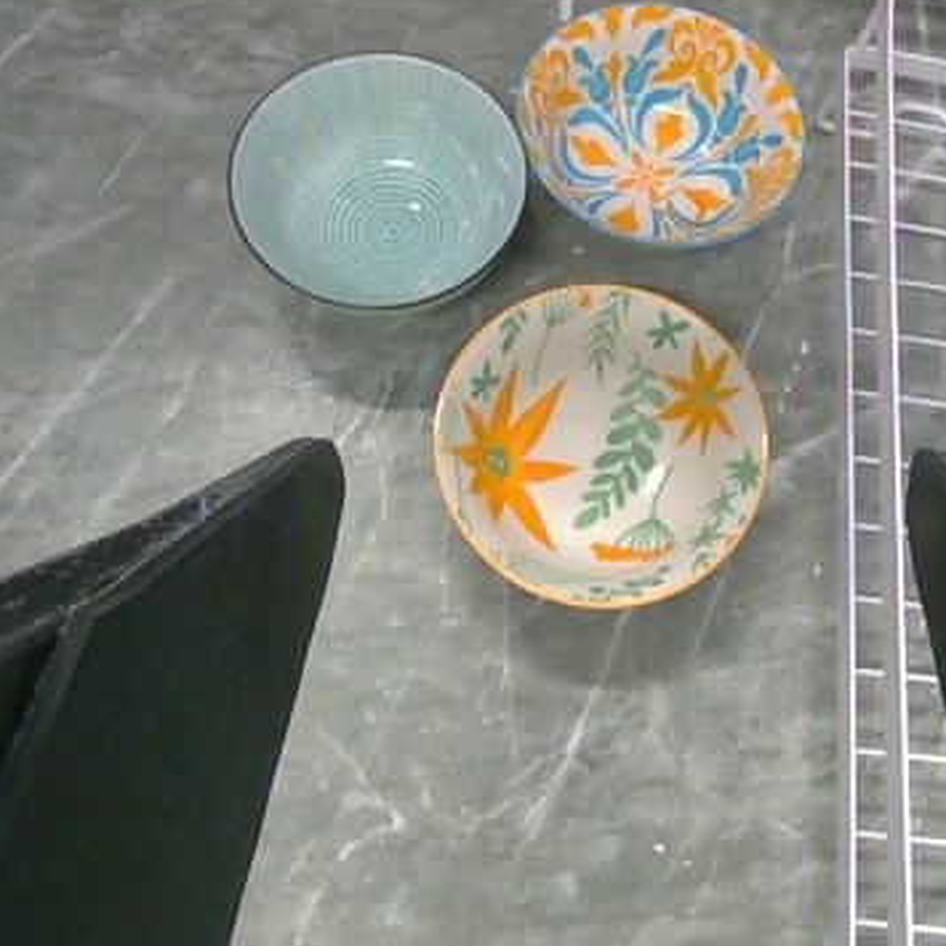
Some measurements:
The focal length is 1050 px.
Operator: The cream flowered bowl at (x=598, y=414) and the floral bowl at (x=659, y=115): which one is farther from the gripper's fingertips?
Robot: floral bowl
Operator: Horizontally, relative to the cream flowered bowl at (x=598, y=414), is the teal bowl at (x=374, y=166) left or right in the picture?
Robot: left
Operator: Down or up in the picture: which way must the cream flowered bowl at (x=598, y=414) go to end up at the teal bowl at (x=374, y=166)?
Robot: up
